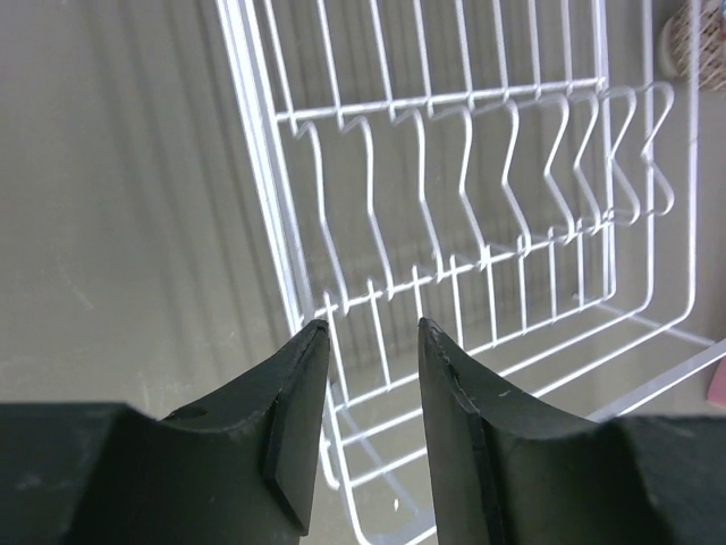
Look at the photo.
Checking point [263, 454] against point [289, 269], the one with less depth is point [263, 454].
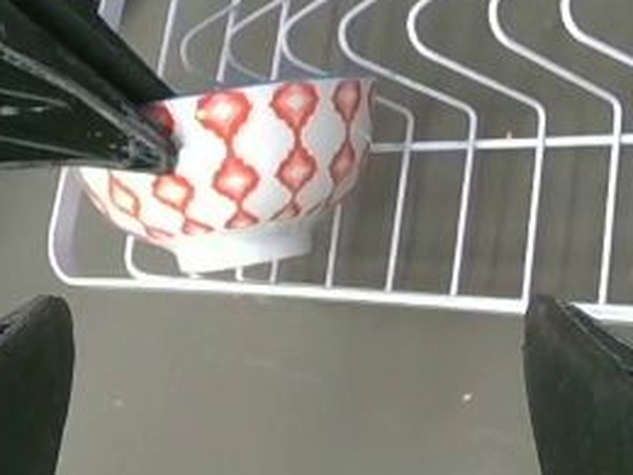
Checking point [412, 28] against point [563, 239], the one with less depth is point [563, 239].
